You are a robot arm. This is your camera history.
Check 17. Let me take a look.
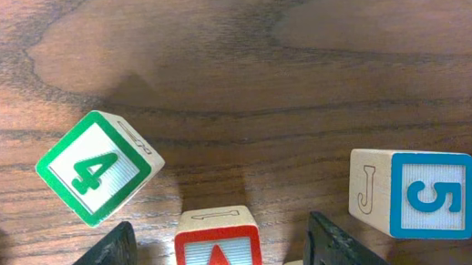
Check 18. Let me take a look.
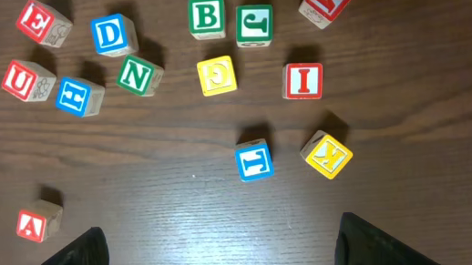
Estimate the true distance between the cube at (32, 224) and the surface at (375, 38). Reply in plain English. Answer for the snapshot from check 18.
A string stretched from the cube at (32, 224) to the surface at (375, 38) would measure 38.2 centimetres.
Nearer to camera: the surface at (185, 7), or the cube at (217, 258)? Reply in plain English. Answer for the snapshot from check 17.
Looking at the surface at (185, 7) and the cube at (217, 258), the camera sits closer to the cube at (217, 258).
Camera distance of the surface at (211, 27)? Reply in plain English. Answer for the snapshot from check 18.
The surface at (211, 27) appears at a camera distance of 25.4 centimetres.
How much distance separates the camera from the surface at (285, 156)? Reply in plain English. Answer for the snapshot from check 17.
In camera coordinates, the surface at (285, 156) has a depth of 13.6 centimetres.
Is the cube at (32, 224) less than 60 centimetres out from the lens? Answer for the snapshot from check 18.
Yes
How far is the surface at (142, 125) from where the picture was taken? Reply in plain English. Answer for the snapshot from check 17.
The surface at (142, 125) lies at roughly 13.1 centimetres from the camera.
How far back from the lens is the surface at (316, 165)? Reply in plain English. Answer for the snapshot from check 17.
Looking through the camera, the surface at (316, 165) is about 13.8 centimetres away.
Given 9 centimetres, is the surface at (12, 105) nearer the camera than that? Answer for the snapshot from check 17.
No
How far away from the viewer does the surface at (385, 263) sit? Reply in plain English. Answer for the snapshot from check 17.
The distance from the camera to the surface at (385, 263) is 6.5 centimetres.
